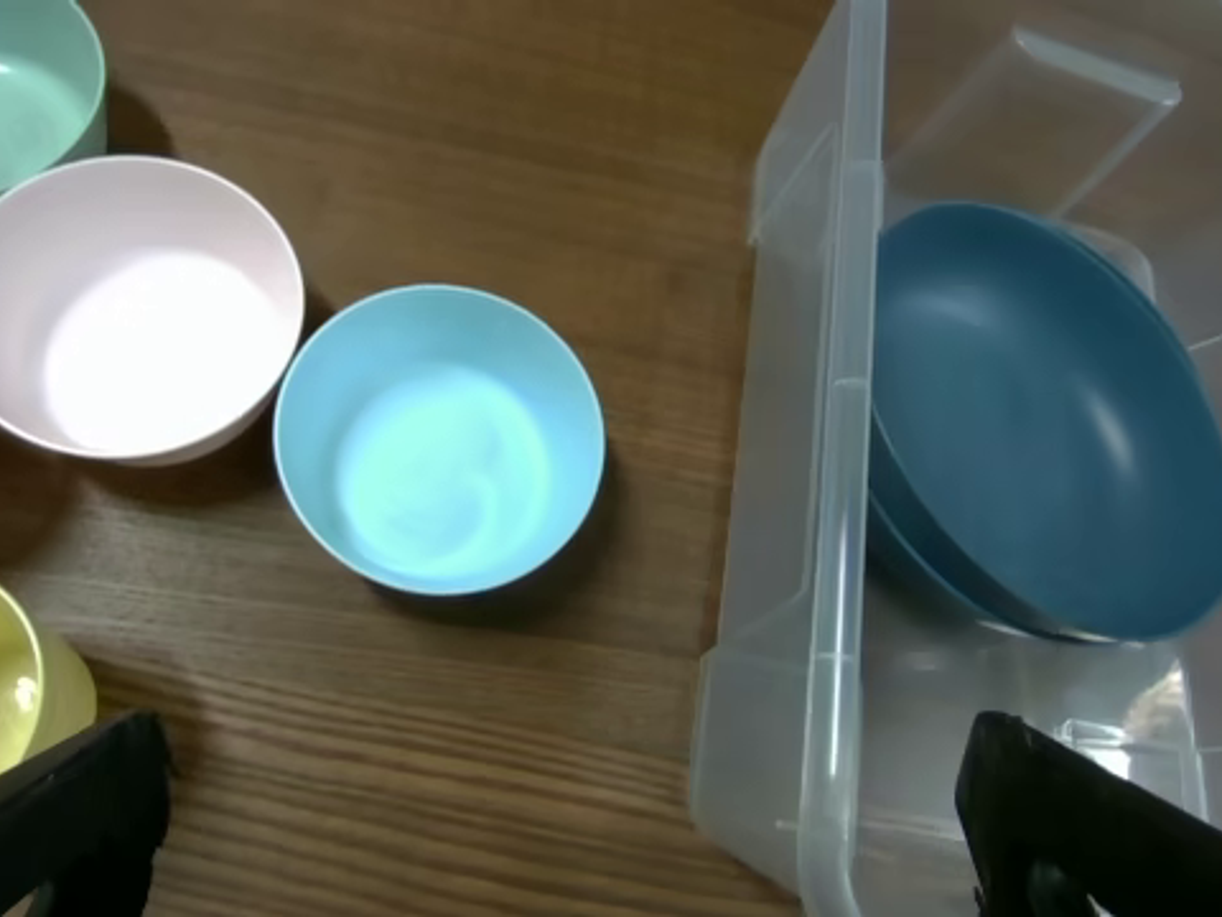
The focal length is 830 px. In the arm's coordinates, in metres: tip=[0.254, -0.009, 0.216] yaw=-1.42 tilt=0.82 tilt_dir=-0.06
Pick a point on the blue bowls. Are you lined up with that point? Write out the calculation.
Blue bowls: at (1052, 419)
Going straight down, the gripper lands at: (433, 754)
Error right in the picture ≈ 0.286 m
Error up in the picture ≈ 0.155 m
Picture right, in the arm's axes = (cos(yaw), sin(yaw)) = (cos(-1.42), sin(-1.42)) = (0.150, -0.989)
Picture up, in the arm's axes = (-sin(yaw), cos(yaw)) = (0.989, 0.150)
Move = error right × picture right + error up × picture up = 0.286 × (0.150, -0.989) + 0.155 × (0.989, 0.150) = (0.196, -0.260) m
Goal = tip + move = (0.254, -0.009) + (0.196, -0.260) = (0.450, -0.269) m
Length of the move = √(0.196² + (-0.260)²) = 0.326 m
Lined up (within 0.02 m)? 0.326 ≥ 0.02, so no
